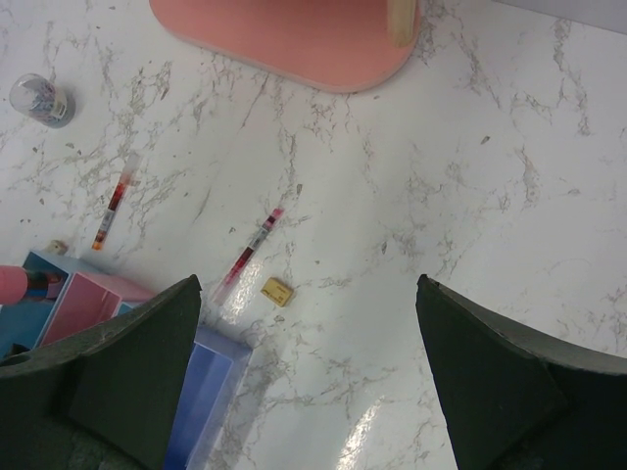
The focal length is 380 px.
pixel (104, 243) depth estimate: 52 cm.
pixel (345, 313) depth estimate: 45 cm.
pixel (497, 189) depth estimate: 44 cm.
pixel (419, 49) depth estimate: 49 cm.
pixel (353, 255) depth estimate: 46 cm.
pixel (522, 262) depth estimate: 42 cm.
